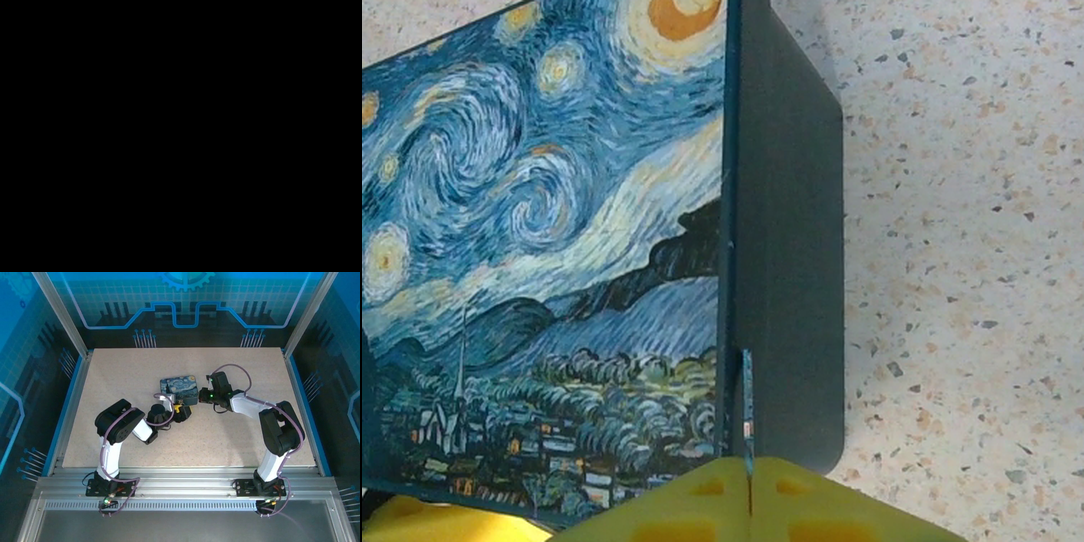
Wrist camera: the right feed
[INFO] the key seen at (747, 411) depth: 4 in
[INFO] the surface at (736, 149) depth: 4 in
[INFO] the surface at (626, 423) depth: 4 in
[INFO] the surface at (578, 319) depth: 5 in
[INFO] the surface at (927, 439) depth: 6 in
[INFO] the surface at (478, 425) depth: 5 in
